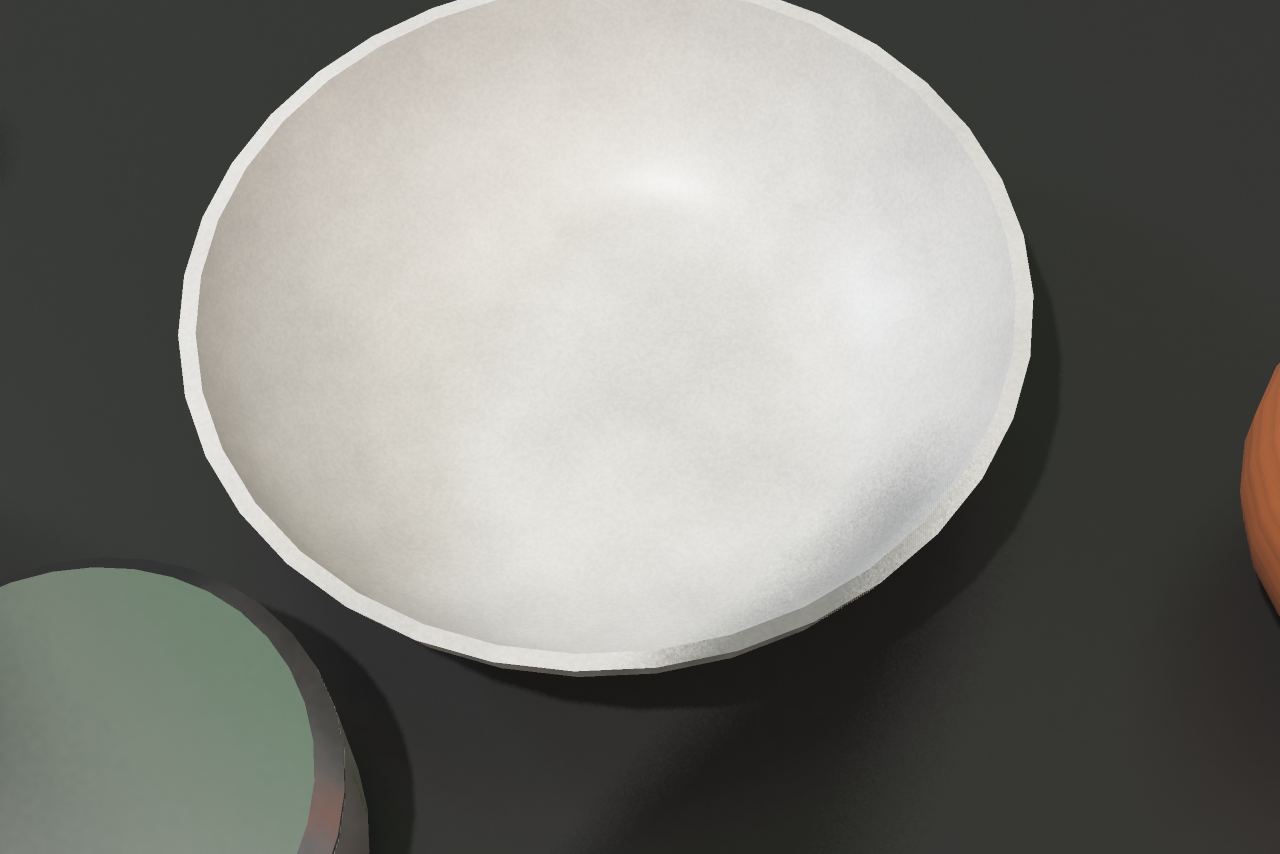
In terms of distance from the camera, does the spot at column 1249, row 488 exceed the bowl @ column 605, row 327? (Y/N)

N

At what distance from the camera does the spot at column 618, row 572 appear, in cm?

37.3 centimeters

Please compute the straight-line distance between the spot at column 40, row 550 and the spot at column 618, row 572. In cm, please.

10.6 centimeters

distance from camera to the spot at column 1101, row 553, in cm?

37.7 centimeters

